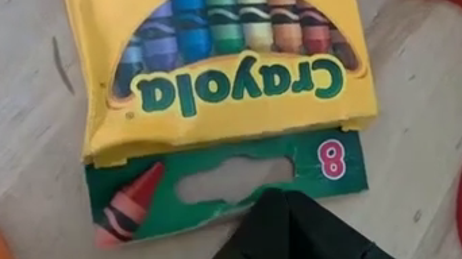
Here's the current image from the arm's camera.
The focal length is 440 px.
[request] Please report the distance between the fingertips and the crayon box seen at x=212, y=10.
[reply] Around 2.0 inches
